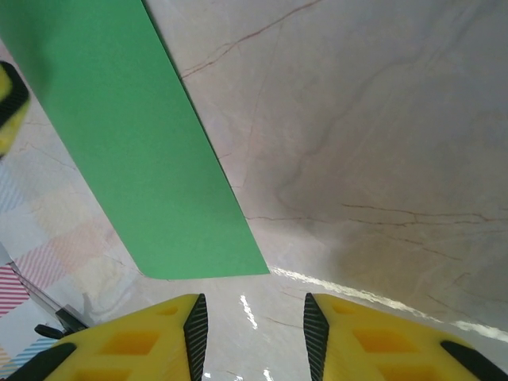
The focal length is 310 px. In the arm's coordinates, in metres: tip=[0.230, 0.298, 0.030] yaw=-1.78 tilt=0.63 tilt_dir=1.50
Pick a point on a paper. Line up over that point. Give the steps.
Paper: at (92, 59)
Where the gripper would land: (290, 267)
Gap right in the image ≈ -0.091 m
Gap up in the image ≈ 0.061 m
Image right, in the arm's axes = (cos(yaw), sin(yaw)) = (cos(-1.78), sin(-1.78)) = (-0.208, -0.978)
Image up, in the arm's axes = (-sin(yaw), cos(yaw)) = (0.978, -0.208)
Move = gap right · image right + gap up · image up = -0.091 · (-0.208, -0.978) + 0.061 · (0.978, -0.208) = (0.079, 0.076) m
Target = tip + move = (0.230, 0.298) + (0.079, 0.076) = (0.309, 0.374) m
Length of the move = √(0.079² + 0.076²) = 0.110 m
Lined up to begin with (within 0.02 m)? 0.110 ≥ 0.02, so no
